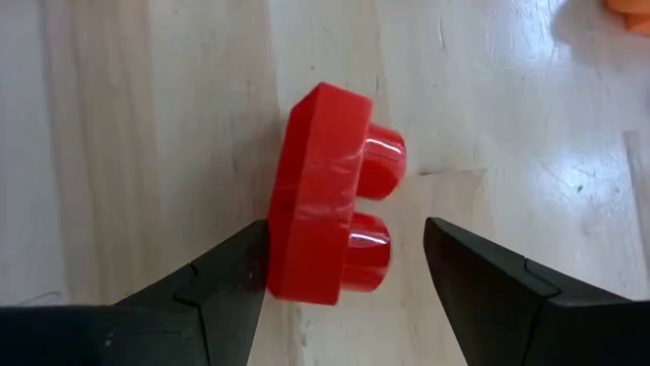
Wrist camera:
Q: If they were matching objects, which would take up fewer pixels in this wrist-camera shot, the orange block at pixel (635, 28) or the red two-stud block at pixel (343, 154)?
A. the red two-stud block
B. the orange block
A: B. the orange block
Q: In a horizontally mirrored copy of this shot, the orange block at pixel (635, 28) sits on which side of the red two-stud block at pixel (343, 154), right or left?
A. right
B. left
A: B. left
Q: Trimming a strip off just one side edge, which side, right or left, would you crop to cut out the orange block at pixel (635, 28) but keep the red two-stud block at pixel (343, 154)?
A. left
B. right
A: B. right
Q: Pulling a blind down over this picture from the top, which disappears first: the orange block at pixel (635, 28) or the red two-stud block at pixel (343, 154)?
A. the red two-stud block
B. the orange block
A: B. the orange block
